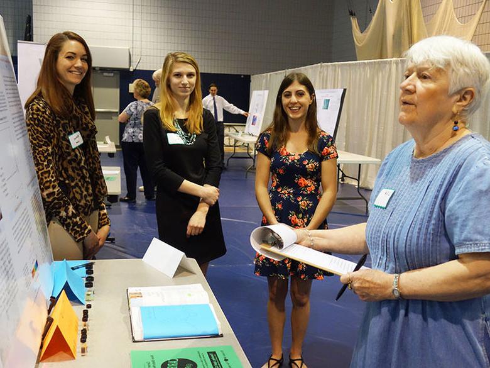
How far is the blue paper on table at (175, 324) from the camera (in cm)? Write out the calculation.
Edges: (141, 323), (217, 319)
Physical size parallel to the image plane ≈ 19.6 cm
Apparent size = √((217 − 141)² + (323 − 319)²) = 76 px
Focal length ≈ 490 px
Distance from the camera = focal length × physical size ÷ apparent size = 490 × 19.6 ÷ 76 = 126.4 cm
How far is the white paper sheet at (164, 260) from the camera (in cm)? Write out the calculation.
Edges: (147, 248), (192, 272)
Physical size parallel to the image plane ≈ 17.7 cm
Apparent size = √((192 − 147)² + (272 − 248)²) = 51 px
Distance from the camera = focal length × physical size ÷ apparent size = 490 × 17.7 ÷ 51 = 170.1 cm
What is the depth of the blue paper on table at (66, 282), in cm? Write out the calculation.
Edges: (69, 262), (69, 300)
Physical size parallel to the image plane ≈ 10.8 cm
Apparent size = 300 − 262 = 38 px
Distance from the camera = focal length × physical size ÷ apparent size = 490 × 10.8 ÷ 38 = 139.3 cm
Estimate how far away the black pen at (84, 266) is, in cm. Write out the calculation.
Edges: (70, 268), (94, 262)
Physical size parallel to the image plane ≈ 8.2 cm
Apparent size = √((94 − 70)² + (268 − 262)²) = 25 px
Distance from the camera = focal length × physical size ÷ apparent size = 490 × 8.2 ÷ 25 = 160.7 cm
